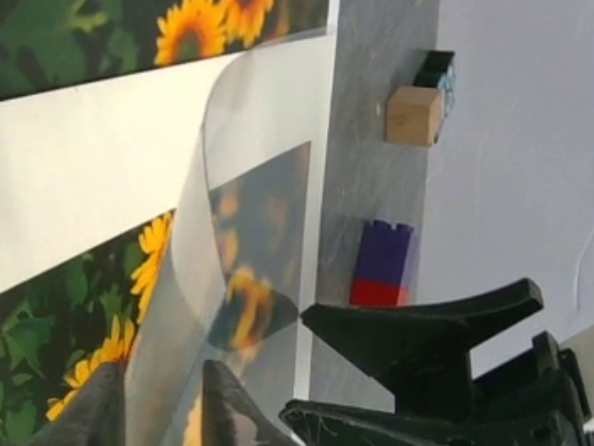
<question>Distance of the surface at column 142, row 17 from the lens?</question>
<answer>approx. 23.1 centimeters</answer>
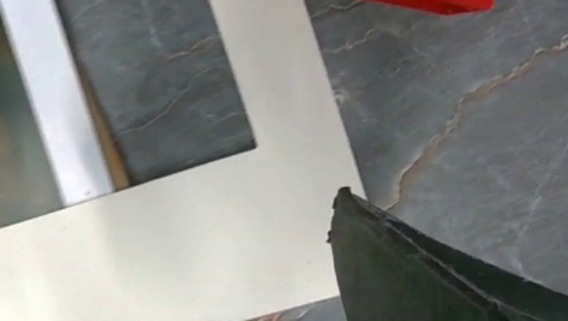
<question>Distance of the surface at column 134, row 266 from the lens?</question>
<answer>approx. 18.8 centimeters</answer>
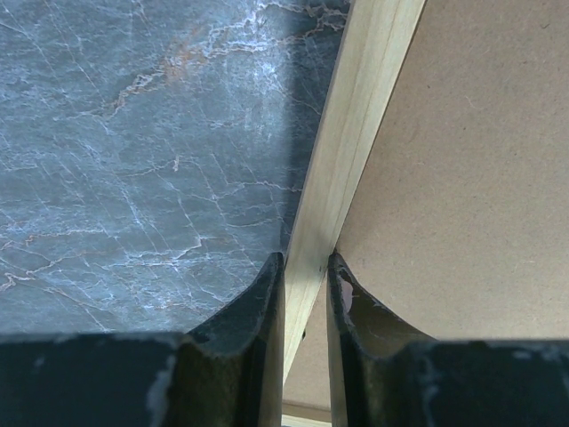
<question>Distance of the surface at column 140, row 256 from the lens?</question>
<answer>approx. 17.4 centimeters</answer>
